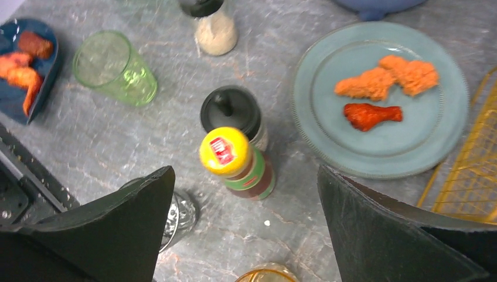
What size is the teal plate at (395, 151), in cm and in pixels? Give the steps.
Actual size: about 21.3 cm
Edge pixels: (294, 84), (466, 116)
Size in the image = sqrt((466 - 294)^2 + (116 - 84)^2) = 175 px
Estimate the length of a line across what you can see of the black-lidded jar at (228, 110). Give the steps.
Actual size: about 6.6 cm
Edge pixels: (203, 102), (263, 122)
Size in the image = sqrt((263 - 203)^2 + (122 - 102)^2) = 63 px
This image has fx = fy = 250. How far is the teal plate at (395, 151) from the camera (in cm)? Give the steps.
Distance = focal length * actual size / size in the image = 250 * 21.3 / 175 = 30.4 cm
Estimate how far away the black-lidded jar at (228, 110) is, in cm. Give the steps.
Distance = focal length * actual size / size in the image = 250 * 6.6 / 63 = 26.2 cm
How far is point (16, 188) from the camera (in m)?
0.384
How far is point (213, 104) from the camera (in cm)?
26.1
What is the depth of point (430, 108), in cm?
32.1
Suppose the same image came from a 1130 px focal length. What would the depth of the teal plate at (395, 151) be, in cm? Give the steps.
Distance = focal length * actual size / size in the image = 1130 * 21.3 / 175 = 137.5 cm
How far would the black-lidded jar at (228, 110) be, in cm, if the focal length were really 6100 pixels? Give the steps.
Distance = focal length * actual size / size in the image = 6100 * 6.6 / 63 = 639.0 cm
